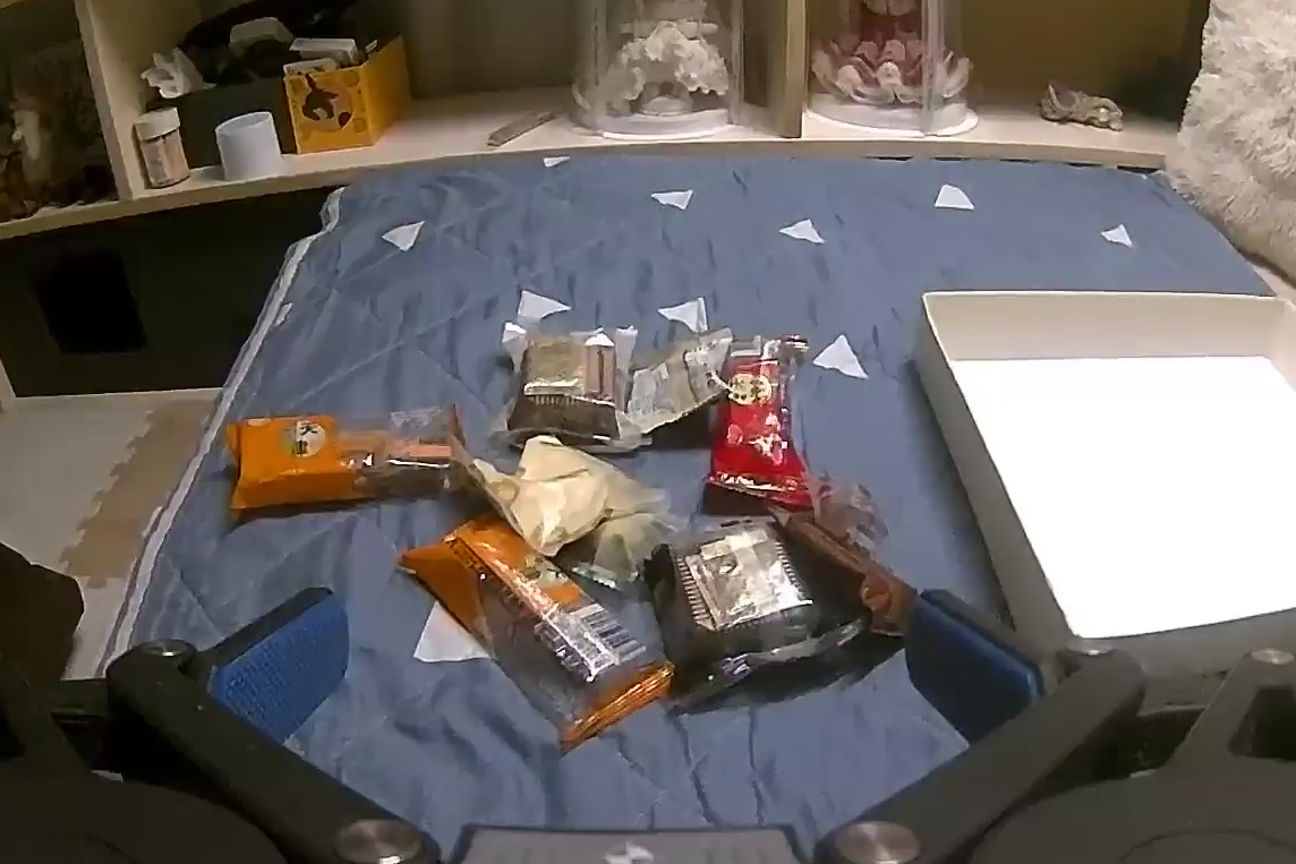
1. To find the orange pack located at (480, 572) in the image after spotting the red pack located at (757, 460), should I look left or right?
left
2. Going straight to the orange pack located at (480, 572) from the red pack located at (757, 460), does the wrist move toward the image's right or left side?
left
